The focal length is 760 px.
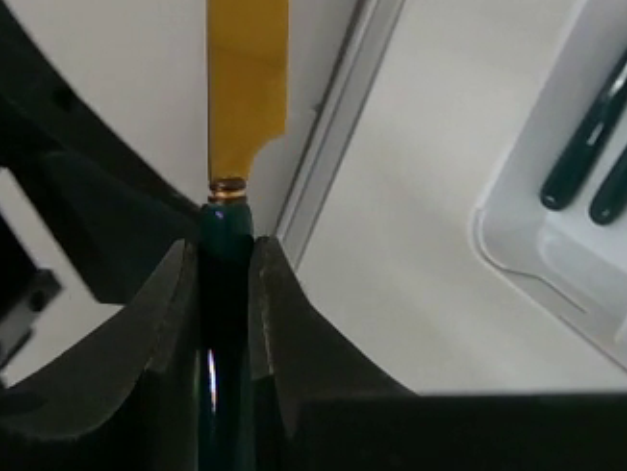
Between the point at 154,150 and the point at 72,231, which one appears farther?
the point at 154,150

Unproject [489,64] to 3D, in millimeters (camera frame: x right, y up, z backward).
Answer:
(94, 92, -406)

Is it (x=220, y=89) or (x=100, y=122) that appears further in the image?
(x=100, y=122)

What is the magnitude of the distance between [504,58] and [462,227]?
91 mm

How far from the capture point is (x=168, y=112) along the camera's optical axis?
58.8 centimetres

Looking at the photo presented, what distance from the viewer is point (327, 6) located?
618 mm

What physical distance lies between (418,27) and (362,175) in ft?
0.32

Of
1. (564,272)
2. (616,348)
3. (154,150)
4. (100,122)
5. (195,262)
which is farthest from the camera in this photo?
(154,150)

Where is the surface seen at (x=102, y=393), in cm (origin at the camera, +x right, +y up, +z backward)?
(-2.1, -1.6, -7.7)

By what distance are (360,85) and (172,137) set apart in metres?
0.16

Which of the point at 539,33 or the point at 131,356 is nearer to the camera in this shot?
the point at 131,356

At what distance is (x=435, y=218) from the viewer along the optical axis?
423 millimetres

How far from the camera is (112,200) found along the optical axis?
18.8 centimetres

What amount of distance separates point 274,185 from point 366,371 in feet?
1.89

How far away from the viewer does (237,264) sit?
12.9 cm

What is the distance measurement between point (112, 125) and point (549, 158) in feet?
1.15

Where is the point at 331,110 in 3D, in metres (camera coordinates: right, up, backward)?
(0.013, 0.093, -0.560)

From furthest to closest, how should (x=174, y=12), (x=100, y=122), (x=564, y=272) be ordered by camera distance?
1. (x=174, y=12)
2. (x=564, y=272)
3. (x=100, y=122)

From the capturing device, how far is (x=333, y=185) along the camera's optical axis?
51.5cm

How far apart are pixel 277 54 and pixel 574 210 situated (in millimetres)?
244

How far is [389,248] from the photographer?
0.45m

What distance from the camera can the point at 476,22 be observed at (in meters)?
0.42

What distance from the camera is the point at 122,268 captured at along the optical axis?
7.95 inches
